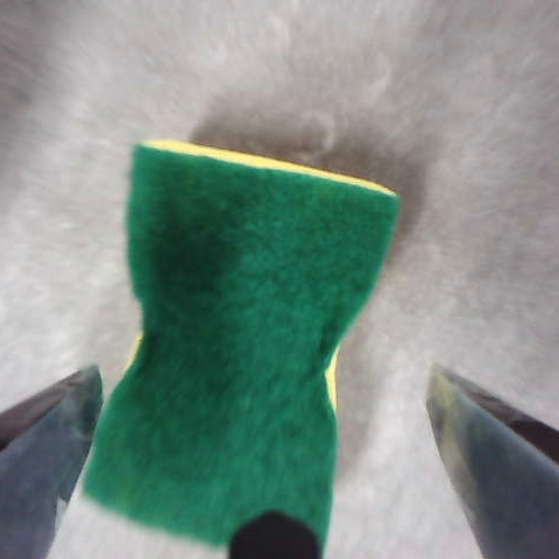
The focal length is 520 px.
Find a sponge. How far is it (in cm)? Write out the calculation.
Location: (246, 351)
Edge pixels: (187, 538), (270, 159)
Apparent span = sqrt((270 - 187)**2 + (538 - 159)**2) = 388 px
Physical span ~ 9.9 cm
Depth = focal length * physical span / apparent span = 520 * 9.9 / 388 = 13.3 cm
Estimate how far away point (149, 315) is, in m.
0.13
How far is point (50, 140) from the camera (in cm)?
16.3
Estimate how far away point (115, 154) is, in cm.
16.2
